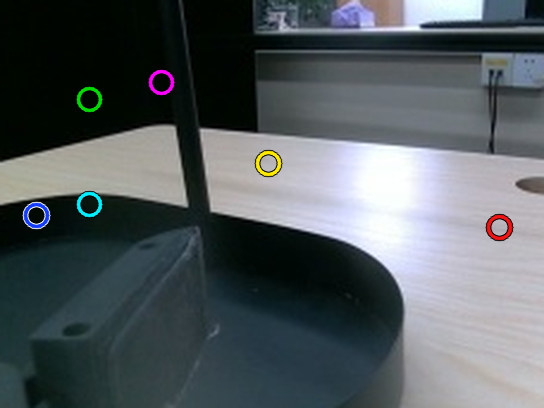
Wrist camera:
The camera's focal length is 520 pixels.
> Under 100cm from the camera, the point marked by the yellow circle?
Yes
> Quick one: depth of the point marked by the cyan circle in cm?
~36.3cm
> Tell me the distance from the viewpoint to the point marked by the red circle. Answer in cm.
~33.0cm
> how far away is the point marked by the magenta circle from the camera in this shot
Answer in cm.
~138.2cm
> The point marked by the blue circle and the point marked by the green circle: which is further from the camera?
The point marked by the green circle
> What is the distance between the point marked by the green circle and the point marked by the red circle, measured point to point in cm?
~109.5cm
